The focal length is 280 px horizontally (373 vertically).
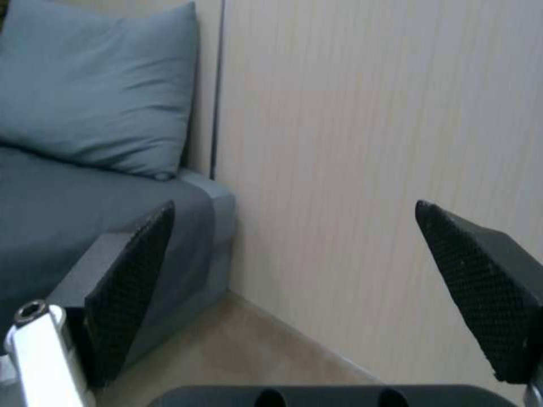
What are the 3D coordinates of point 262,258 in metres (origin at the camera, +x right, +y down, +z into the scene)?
(-0.032, 0.129, 0.882)

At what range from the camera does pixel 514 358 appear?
7.7cm

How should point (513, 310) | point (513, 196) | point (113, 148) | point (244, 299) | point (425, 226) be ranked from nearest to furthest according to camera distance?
point (513, 310), point (425, 226), point (513, 196), point (113, 148), point (244, 299)

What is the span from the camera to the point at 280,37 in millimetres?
723

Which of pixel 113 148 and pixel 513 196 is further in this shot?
pixel 113 148

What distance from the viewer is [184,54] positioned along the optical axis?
2.764 feet

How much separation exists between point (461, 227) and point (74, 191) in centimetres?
72.7

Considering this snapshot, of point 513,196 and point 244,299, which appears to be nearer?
point 513,196

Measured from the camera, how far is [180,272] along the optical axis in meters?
0.672

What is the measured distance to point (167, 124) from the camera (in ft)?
2.618

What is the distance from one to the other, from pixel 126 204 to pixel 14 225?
188 mm

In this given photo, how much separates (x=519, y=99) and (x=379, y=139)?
246mm

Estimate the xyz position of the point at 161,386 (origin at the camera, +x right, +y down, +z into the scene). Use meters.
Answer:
(-0.264, 0.324, 0.652)

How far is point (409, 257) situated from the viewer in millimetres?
646

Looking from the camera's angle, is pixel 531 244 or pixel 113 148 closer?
pixel 531 244

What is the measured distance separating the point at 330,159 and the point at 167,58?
534 millimetres

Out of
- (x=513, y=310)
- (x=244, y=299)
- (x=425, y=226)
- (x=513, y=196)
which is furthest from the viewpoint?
(x=244, y=299)

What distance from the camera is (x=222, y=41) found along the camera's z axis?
821 millimetres

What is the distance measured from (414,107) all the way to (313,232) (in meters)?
0.338

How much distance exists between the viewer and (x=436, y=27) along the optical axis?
546 millimetres

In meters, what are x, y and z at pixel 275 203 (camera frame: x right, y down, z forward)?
(0.009, -0.001, 0.820)

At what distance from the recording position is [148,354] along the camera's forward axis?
0.708m

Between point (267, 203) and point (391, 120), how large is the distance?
38.1cm
